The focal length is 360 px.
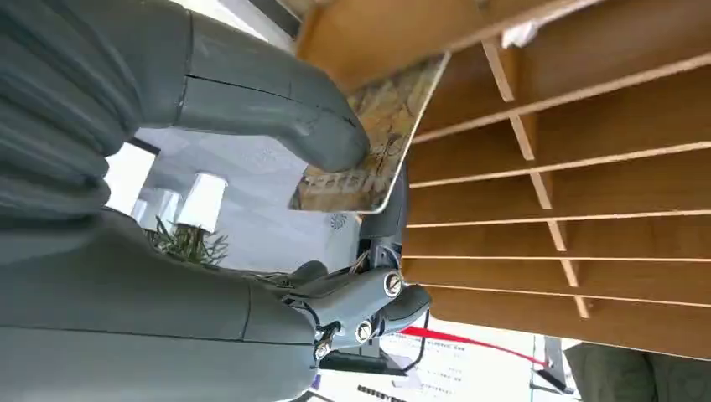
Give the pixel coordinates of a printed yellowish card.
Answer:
(391, 116)

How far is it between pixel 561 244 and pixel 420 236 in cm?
8.4

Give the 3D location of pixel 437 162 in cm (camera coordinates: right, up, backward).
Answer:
(4.0, 2.1, -18.1)

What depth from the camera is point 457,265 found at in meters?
0.223

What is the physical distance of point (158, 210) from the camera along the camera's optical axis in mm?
3759

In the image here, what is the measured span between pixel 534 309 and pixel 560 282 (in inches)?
1.42

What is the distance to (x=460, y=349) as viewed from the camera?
17.782 feet

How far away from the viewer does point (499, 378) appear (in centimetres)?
501.1

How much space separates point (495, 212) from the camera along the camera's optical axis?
17.3 centimetres

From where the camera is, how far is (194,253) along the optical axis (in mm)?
2786

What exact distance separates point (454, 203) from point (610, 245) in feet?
0.233

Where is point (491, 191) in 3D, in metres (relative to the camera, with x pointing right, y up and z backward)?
(0.067, 0.006, -0.180)

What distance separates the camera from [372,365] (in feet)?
4.175

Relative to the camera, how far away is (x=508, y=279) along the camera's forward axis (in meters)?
0.197
